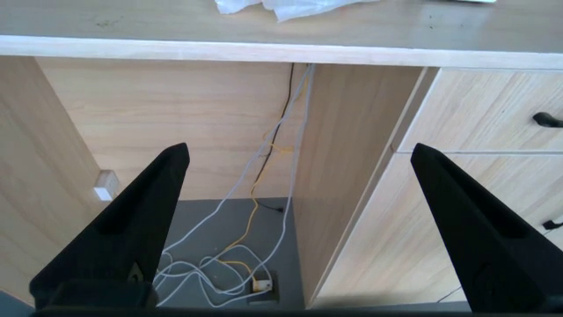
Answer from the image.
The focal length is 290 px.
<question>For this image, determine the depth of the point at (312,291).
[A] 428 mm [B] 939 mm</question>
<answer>B</answer>
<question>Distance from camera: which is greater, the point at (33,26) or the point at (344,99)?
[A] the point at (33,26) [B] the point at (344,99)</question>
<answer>B</answer>
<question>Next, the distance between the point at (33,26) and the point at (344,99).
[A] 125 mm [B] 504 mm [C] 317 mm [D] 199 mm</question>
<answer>B</answer>
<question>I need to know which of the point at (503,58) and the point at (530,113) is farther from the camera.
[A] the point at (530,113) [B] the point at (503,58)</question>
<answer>A</answer>
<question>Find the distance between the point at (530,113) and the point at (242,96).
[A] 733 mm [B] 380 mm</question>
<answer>A</answer>
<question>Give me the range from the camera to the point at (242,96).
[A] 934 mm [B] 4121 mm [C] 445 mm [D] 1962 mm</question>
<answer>A</answer>
